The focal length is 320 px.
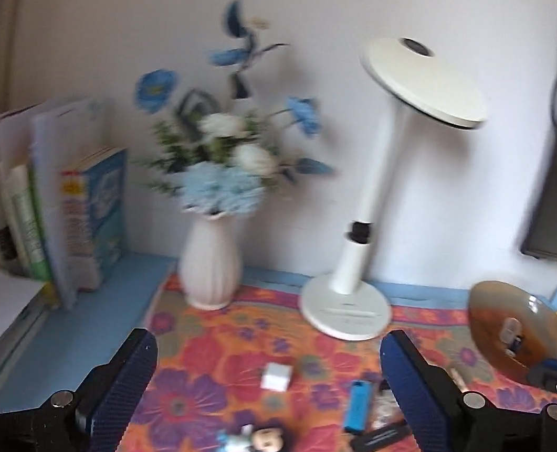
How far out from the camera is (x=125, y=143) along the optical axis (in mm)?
510

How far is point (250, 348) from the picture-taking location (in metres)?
0.411

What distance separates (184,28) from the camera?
17.15 inches

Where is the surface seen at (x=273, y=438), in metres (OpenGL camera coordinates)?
(-0.003, -0.206, -0.265)

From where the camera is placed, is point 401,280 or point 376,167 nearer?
point 376,167

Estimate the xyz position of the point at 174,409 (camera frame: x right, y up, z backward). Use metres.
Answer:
(-0.115, -0.202, -0.301)

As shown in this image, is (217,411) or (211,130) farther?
(211,130)

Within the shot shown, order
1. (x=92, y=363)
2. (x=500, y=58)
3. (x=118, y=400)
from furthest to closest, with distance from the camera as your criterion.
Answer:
(x=500, y=58) > (x=92, y=363) > (x=118, y=400)

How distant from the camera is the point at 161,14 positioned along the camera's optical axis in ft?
1.384

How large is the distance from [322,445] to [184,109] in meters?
0.465

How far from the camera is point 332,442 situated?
29.8 cm

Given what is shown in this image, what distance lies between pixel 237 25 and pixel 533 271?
2.830 ft

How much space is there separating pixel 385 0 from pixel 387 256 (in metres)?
0.479

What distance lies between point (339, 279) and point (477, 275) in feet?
1.260

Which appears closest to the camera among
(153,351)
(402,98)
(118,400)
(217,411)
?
(118,400)

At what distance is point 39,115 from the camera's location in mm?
289

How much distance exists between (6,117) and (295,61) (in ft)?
1.399

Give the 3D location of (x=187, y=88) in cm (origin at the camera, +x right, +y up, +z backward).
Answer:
(-14.5, 22.5, -47.7)

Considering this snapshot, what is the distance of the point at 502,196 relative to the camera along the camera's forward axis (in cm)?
56.6

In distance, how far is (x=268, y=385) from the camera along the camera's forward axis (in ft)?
1.156

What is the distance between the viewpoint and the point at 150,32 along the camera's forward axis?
0.434 metres

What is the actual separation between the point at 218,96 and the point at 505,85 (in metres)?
0.541

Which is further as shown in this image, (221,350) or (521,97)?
(521,97)
